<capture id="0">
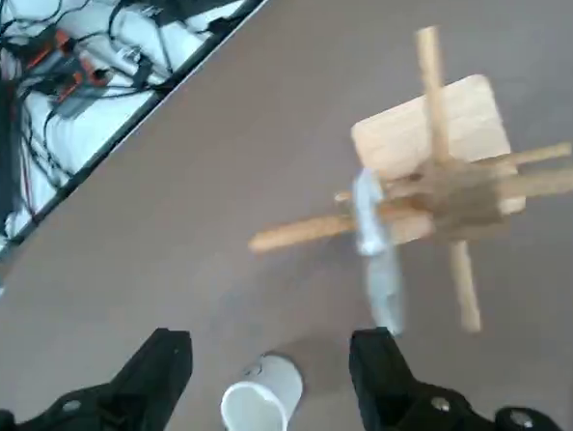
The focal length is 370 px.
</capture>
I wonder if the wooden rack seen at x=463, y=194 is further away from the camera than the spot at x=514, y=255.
No

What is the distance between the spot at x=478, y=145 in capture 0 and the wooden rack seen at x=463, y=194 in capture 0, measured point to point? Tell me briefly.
About 325 mm, straight-line.

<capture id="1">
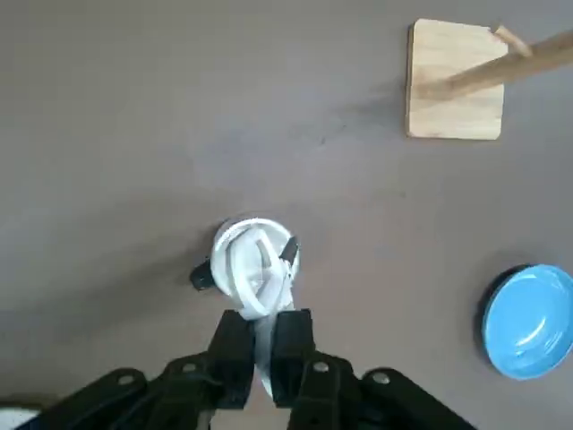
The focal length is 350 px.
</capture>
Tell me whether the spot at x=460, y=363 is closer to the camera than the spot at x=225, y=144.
No

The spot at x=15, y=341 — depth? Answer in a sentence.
Its depth is about 415 mm.

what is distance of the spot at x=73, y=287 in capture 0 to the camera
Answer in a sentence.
It's about 685 mm away.

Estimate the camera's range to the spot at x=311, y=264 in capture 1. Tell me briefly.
Maybe 493 mm.

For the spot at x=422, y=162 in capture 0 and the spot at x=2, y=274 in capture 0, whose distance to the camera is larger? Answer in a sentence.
It would be the spot at x=2, y=274 in capture 0.

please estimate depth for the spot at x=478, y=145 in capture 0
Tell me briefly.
Approximately 410 mm.

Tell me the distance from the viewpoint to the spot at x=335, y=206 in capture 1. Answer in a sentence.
I'd estimate 491 mm.

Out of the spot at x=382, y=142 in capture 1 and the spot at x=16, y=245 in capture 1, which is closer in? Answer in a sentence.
The spot at x=16, y=245 in capture 1 is the nearer one.

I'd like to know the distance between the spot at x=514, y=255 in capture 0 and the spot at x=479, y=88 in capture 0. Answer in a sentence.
It comes to 195 mm.

